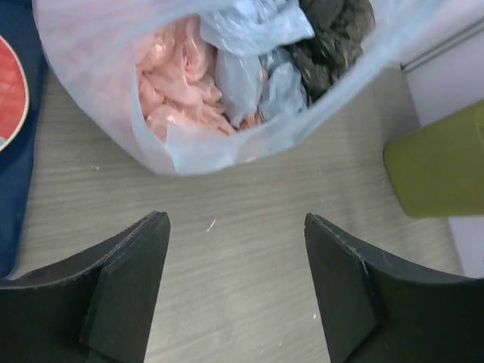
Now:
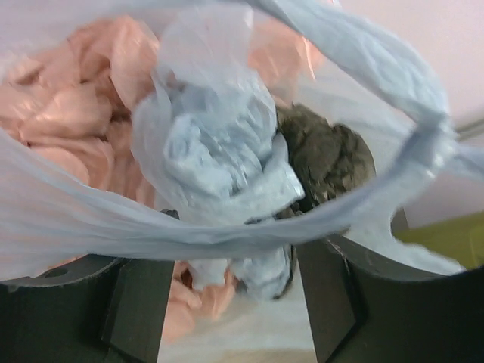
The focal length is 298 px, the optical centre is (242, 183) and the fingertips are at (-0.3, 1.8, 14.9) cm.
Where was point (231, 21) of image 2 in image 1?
out of view
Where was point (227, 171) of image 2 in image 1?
[253, 3]
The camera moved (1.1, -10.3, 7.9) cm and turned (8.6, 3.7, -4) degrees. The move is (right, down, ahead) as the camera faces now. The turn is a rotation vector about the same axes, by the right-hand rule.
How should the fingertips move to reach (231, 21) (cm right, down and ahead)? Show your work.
In image 1: out of view, so can't triangulate
Depth by eye ≈ 18.3 cm
Right of the camera = (x − centre x) × depth / focal length = (231 − 242) × 18.3 / 298 = -0.7 cm
Down from the camera = (y − centre y) × depth / focal length = (21 − 183) × 18.3 / 298 = -9.9 cm
From the fingertips = (right, down, depth) − fingertips = (-0.7, -9.9, 18.3) − (-0.3, 1.8, 14.9) = (-0.4, -11.7, 3.4) cm
Between the fingers? no
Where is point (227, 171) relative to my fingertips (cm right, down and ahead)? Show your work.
In image 1: (253, 3)
Lens distortion: small
Without the rotation = (253, 3) rotated by (-8.6, -3.7, 4) degrees = (244, 60)
Parallax in y = 60 − 171 = -111 px
Pixels from centre = 60 − 183 = -123 px
Depth = (focal length × move down − pixels from centre × move ahead) / parallax = (298 × (-10.3) − (-123) × 7.9) / (-111) = (-3069.4 − (-971.7)) / (-111) = -2097.7 / (-111) = 18.9 cm
Right of the camera = (x − centre x) × depth / focal length = (227 − 242) × 18.9 / 298 = -1.0 cm
Down from the camera = (y − centre y) × depth / focal length = (171 − 183) × 18.9 / 298 = -0.8 cm
From the fingertips = (right, down, depth) − fingertips = (-1.0, -0.8, 18.9) − (-0.3, 1.8, 14.9) = (-0.7, -2.6, 4.0) cm
Between the fingers? no
